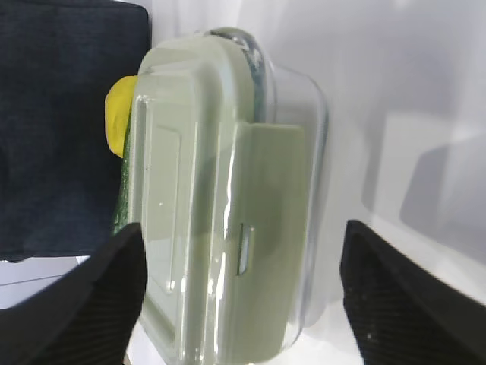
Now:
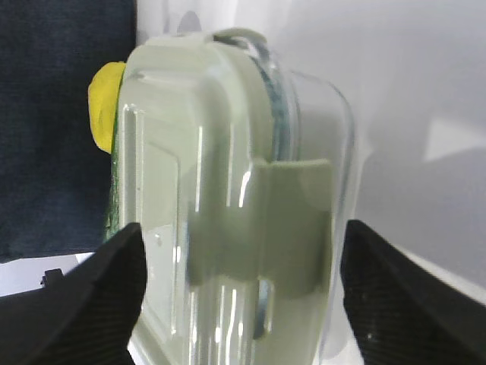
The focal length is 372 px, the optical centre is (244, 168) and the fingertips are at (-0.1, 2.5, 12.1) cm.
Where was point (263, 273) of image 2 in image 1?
[246, 219]
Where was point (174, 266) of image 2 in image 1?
[173, 228]
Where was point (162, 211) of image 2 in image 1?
[165, 182]
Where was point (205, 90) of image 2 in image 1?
[202, 71]
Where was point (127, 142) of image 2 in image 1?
[139, 128]
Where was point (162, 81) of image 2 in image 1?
[169, 71]
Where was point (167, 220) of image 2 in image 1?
[169, 189]
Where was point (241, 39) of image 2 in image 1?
[234, 36]
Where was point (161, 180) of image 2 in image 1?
[165, 156]
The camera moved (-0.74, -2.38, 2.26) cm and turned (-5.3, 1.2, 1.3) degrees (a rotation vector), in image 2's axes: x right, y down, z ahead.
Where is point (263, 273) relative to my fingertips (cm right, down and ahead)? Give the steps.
Match in image 1: (246, 219)
Lens distortion: small
With the camera's turn undone = (246, 219) rotated by (5.3, -1.2, -1.3) degrees = (239, 184)
Shift in y = 184 - 273 = -89 px
Pixels from centre = 184 - 168 = 16 px
Depth = (focal length · move down - pixels from centre · move ahead) / shift = (372 · (-2.38) - 16 · 2.26) / (-89) = (-885.36 - 36.16) / (-89) = -921.52 / (-89) = 10.4 cm
Right of the camera = (x - centre x) · depth / focal length = (263 - 244) · 10.4 / 372 = 0.5 cm
Down from the camera = (y - centre y) · depth / focal length = (273 - 168) · 10.4 / 372 = 2.9 cm
Offset = (right, down, depth) - fingertips = (0.5, 2.9, 10.4) - (-0.1, 2.5, 12.1) = (0.6, 0.4, -1.7) cm
Between the fingers? yes
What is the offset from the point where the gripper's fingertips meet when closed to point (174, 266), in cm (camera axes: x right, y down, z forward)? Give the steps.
Match in image 1: (173, 228)
Lens distortion: small
With the camera's turn undone = (173, 228) rotated by (5.3, -1.2, -1.3) degrees = (167, 195)
Shift in y = 195 - 266 = -71 px
Pixels from centre = 195 - 168 = 27 px
Depth = (focal length · move down - pixels from centre · move ahead) / shift = (372 · (-2.38) - 27 · 2.26) / (-71) = (-885.36 - 61.02) / (-71) = -946.38 / (-71) = 13.3 cm
Right of the camera = (x - centre x) · depth / focal length = (174 - 244) · 13.3 / 372 = -2.5 cm
Down from the camera = (y - centre y) · depth / focal length = (266 - 168) · 13.3 / 372 = 3.5 cm
Offset = (right, down, depth) - fingertips = (-2.5, 3.5, 13.3) - (-0.1, 2.5, 12.1) = (-2.4, 1.0, 1.2) cm
Between the fingers? maybe
